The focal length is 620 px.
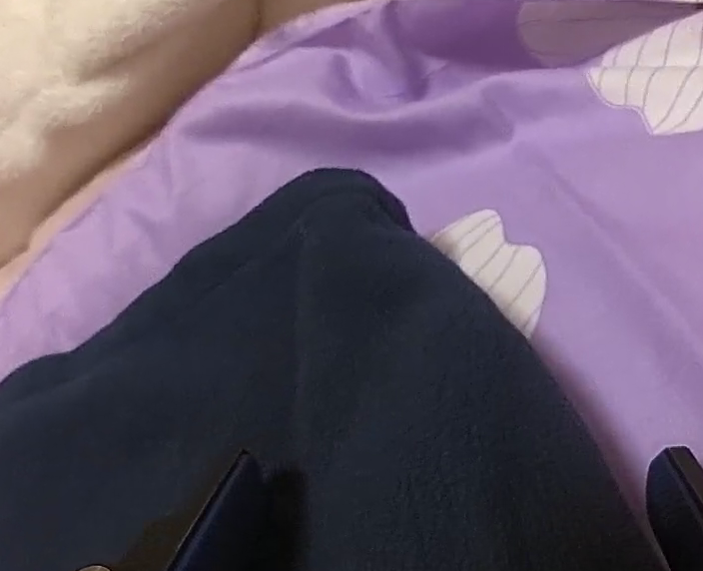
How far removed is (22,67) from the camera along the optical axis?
1.209 feet

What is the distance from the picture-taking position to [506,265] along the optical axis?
0.191m

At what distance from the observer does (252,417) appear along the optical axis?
0.149 metres

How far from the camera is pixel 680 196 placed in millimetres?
162

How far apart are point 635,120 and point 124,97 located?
0.952ft

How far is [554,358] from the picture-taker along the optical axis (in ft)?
0.504

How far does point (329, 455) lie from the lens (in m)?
0.129

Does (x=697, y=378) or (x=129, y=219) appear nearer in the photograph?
(x=697, y=378)

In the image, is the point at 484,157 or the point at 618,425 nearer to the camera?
the point at 618,425

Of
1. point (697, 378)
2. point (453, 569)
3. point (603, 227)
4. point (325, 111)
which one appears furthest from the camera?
point (325, 111)

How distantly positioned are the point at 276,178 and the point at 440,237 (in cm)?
10.2

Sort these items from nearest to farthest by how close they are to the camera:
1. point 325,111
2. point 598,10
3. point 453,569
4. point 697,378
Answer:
point 453,569 < point 697,378 < point 598,10 < point 325,111

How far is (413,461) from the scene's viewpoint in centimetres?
11.8

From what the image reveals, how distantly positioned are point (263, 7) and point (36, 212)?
23.5cm

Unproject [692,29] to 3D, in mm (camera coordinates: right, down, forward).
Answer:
(131, -105, 207)

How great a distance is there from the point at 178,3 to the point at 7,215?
227mm

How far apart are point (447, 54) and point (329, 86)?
56 millimetres

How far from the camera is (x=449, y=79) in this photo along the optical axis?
0.265m

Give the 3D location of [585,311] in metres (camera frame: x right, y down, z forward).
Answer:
(0.062, 0.007, 0.157)

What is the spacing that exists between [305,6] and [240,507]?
0.936 ft

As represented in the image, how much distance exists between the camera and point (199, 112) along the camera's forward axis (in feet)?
1.010

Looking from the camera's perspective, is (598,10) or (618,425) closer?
(618,425)

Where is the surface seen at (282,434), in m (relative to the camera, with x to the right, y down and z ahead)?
(-0.016, 0.034, 0.140)
